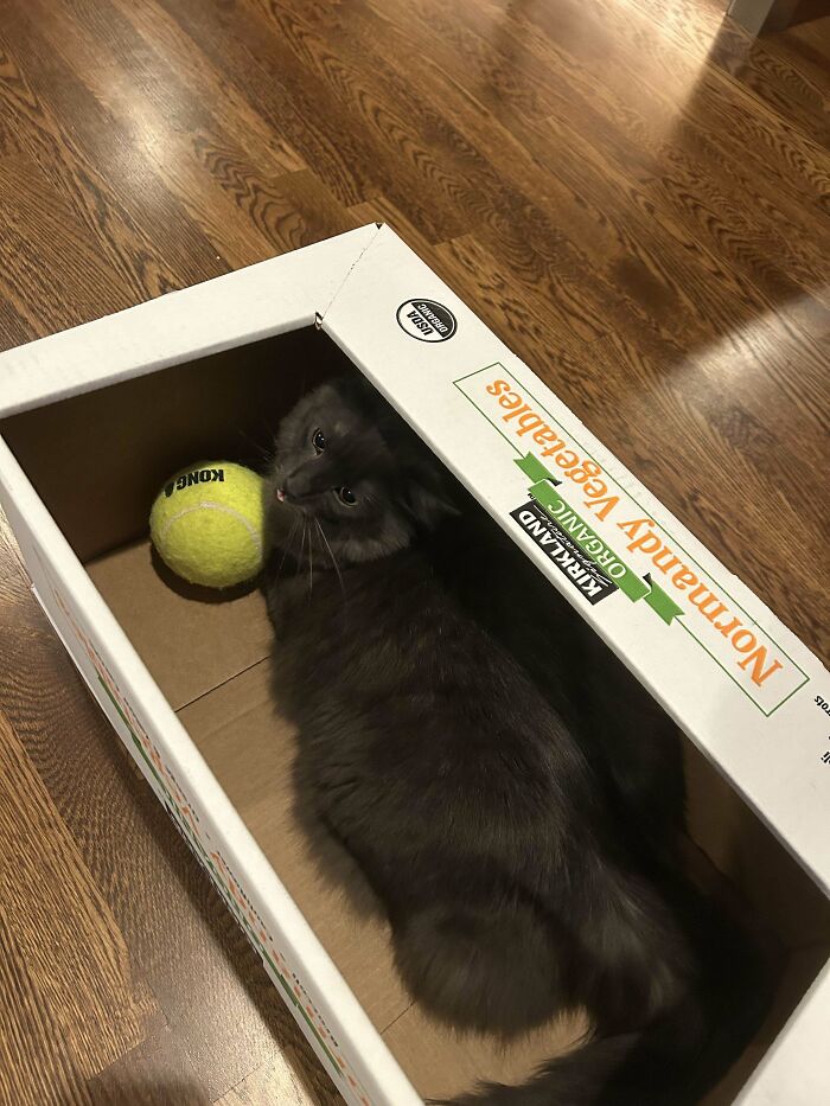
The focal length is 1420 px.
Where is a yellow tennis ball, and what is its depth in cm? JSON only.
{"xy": [210, 524], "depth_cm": 73.9}
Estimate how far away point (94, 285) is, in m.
0.970
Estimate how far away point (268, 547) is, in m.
0.770
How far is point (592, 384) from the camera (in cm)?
99.4
